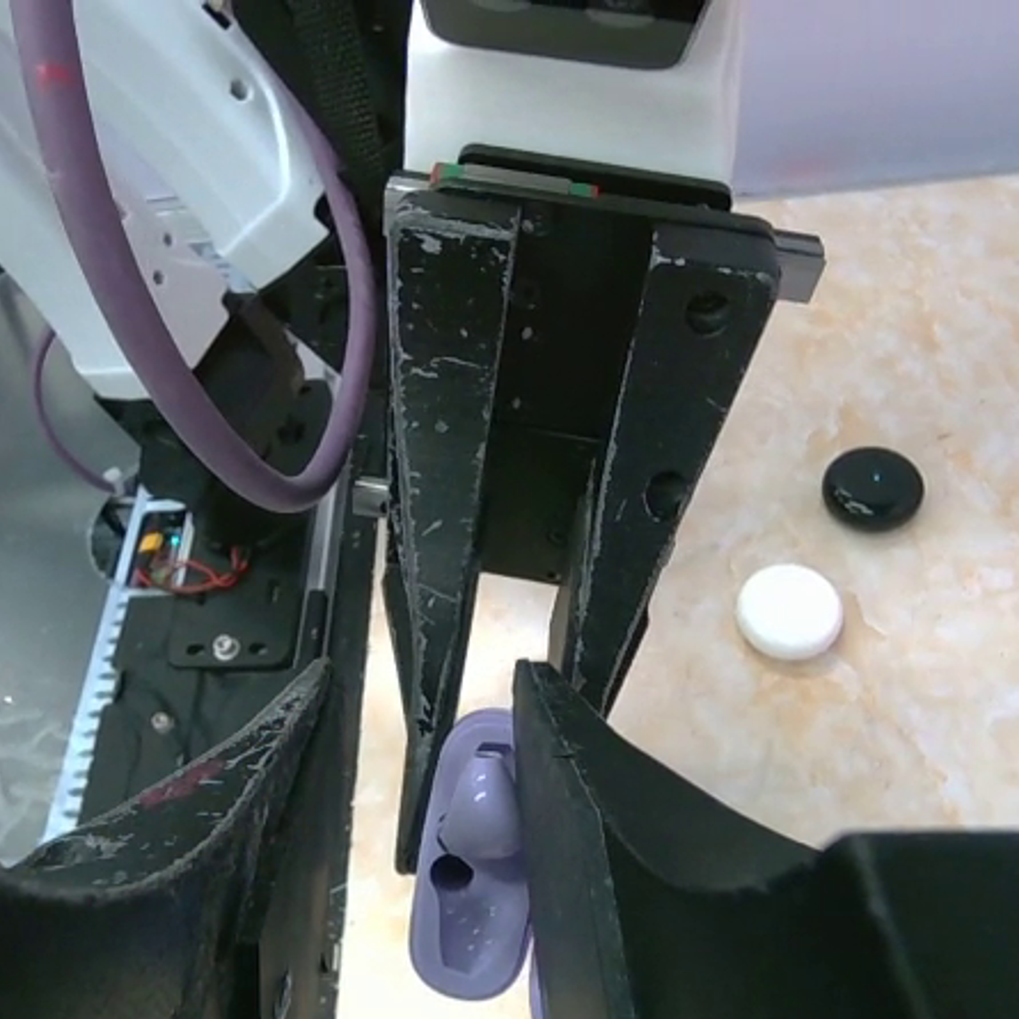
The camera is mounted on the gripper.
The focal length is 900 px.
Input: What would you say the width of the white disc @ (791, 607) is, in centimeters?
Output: 4.7 centimeters.
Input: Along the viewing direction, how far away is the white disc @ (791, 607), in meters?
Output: 0.429 meters.
